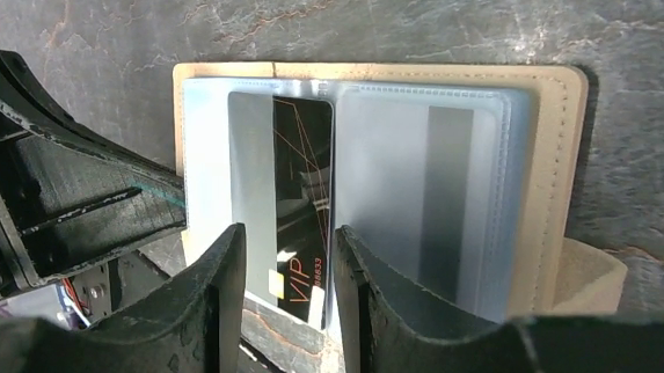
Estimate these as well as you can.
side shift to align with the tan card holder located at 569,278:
right by 0.070 m
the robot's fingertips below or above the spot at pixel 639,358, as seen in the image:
above
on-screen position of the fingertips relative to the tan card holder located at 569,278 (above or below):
above
